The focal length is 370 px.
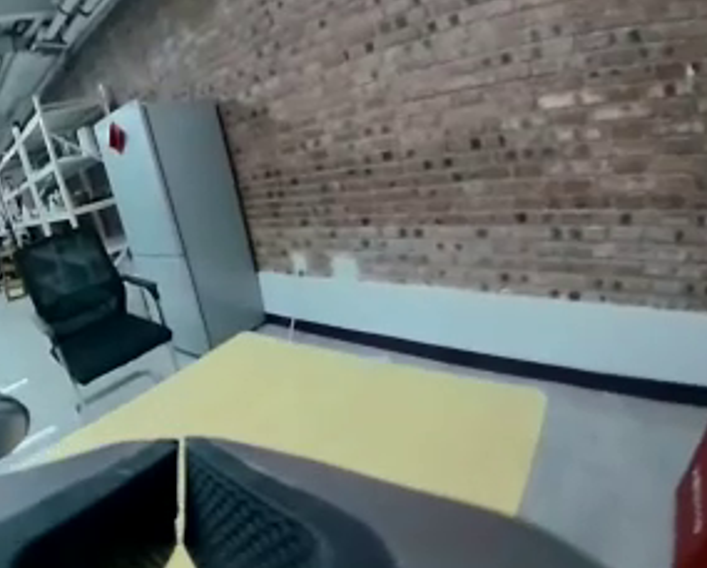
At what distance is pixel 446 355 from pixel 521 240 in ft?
2.124

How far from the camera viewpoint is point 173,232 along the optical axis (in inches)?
65.57

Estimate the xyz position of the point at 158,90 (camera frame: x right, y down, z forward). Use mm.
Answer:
(-1197, -1299, 2048)

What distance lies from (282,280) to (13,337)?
2.581m

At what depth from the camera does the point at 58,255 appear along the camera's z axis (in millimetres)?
1364

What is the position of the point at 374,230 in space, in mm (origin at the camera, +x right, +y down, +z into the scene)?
(102, -246, 1821)

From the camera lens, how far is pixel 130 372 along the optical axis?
190.2 centimetres

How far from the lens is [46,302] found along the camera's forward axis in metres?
1.291

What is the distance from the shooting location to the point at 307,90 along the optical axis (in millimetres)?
1651

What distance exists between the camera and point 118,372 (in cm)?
190.3

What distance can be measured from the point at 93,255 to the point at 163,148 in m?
0.646

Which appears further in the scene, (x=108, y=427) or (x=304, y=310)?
(x=304, y=310)

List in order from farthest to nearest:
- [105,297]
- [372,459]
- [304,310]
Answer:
[304,310], [105,297], [372,459]

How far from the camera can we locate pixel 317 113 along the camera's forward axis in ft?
5.527

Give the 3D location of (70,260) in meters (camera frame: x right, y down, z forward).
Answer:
(-1.293, -0.094, 1.408)

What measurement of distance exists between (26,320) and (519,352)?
404.0 centimetres

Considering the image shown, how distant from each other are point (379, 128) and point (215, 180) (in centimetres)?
91.0

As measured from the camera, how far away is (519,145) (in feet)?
4.571

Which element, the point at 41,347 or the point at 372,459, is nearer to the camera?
the point at 372,459

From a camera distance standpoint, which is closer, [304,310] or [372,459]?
[372,459]

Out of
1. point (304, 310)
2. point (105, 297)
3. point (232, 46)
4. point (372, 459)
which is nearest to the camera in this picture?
point (372, 459)

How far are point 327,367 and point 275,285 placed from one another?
5.490 ft

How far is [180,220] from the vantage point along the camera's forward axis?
1.686 meters
